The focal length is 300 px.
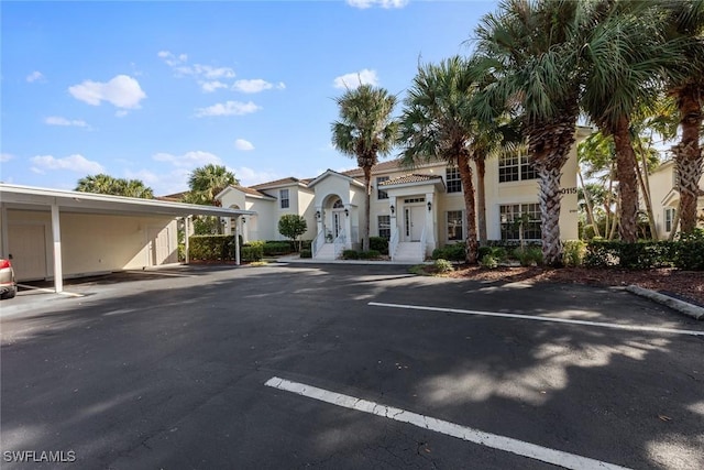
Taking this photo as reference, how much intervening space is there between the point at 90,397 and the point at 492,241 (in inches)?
698

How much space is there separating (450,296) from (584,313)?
9.25 ft

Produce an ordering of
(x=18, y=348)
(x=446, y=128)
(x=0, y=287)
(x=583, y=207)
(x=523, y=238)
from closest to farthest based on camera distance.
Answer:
(x=18, y=348) < (x=0, y=287) < (x=446, y=128) < (x=523, y=238) < (x=583, y=207)

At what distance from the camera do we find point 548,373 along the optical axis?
12.0ft

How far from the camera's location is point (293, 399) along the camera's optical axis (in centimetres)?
327

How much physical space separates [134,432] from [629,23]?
13.5m

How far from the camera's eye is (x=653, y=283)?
8102 millimetres

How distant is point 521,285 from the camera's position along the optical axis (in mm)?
9078

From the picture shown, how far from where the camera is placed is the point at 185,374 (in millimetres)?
3936

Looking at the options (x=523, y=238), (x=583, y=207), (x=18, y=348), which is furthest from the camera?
(x=583, y=207)

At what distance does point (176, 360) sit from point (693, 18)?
50.9 ft

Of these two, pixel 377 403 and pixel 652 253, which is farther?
pixel 652 253

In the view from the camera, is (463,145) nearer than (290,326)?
No

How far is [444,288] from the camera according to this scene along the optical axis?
898 cm

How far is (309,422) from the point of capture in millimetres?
2846

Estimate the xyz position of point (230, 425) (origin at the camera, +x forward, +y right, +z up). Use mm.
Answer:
(2832, -1148, -1797)

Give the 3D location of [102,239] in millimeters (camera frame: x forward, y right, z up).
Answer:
(16094, -13372, -236)

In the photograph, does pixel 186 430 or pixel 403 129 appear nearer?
pixel 186 430

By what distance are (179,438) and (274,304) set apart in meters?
5.11

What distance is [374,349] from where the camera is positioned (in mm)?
4590

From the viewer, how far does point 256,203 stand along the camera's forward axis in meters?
24.3

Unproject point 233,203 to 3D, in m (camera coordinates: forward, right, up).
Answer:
(24.00, -9.46, 2.55)

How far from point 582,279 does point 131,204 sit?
17015mm
